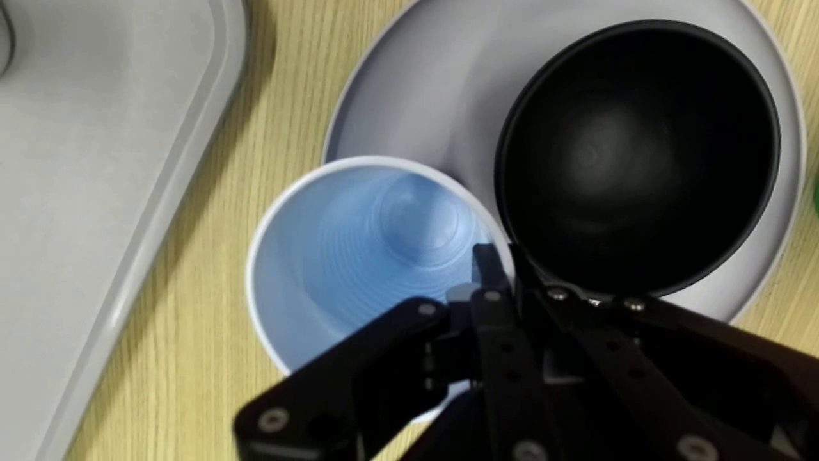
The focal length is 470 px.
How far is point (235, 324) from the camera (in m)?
0.291
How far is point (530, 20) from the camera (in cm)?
24.0
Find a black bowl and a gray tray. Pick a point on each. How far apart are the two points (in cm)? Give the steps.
Black bowl: pixel (640, 159), depth ≈ 25.1 cm
Gray tray: pixel (95, 223), depth ≈ 26.7 cm
Gap across the image ≈ 30.5 cm
Depth gap = 26.7 - 25.1 = 1.6 cm
Straight-line distance = √(gap across the image² + depth gap²) = √(30.5² + 1.6²) = 30.5 cm
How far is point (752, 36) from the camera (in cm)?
23.9
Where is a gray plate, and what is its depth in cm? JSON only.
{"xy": [409, 95], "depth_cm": 24.9}
